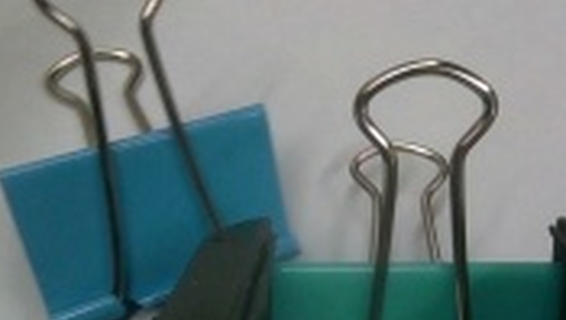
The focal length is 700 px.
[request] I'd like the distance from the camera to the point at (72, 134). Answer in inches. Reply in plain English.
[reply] The estimated depth of the point at (72, 134) from the camera is 5.3 in.
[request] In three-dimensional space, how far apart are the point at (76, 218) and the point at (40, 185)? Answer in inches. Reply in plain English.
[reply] The 3D distance between the point at (76, 218) and the point at (40, 185) comes to 0.3 in.
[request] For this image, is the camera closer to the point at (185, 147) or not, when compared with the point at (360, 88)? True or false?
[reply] true
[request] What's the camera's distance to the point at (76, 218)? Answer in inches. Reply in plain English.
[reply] The camera is separated from the point at (76, 218) by 4.3 in.
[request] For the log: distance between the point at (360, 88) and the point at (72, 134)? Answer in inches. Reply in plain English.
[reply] A straight line from the point at (360, 88) to the point at (72, 134) would be 2.2 in long.
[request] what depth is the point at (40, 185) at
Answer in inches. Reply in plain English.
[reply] From where the picture was taken, the point at (40, 185) is about 4.2 in away.
